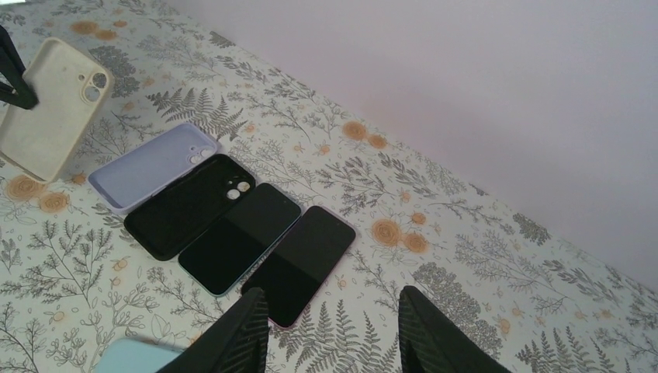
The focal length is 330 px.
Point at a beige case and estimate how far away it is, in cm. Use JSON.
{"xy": [42, 131], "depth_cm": 36.3}
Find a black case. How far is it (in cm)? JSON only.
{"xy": [172, 217], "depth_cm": 39.9}
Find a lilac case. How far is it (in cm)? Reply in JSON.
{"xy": [143, 171], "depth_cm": 42.9}
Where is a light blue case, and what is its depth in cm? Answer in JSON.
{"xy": [131, 357], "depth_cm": 31.0}
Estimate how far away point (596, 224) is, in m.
0.443
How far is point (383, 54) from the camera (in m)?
0.455
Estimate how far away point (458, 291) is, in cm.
41.3
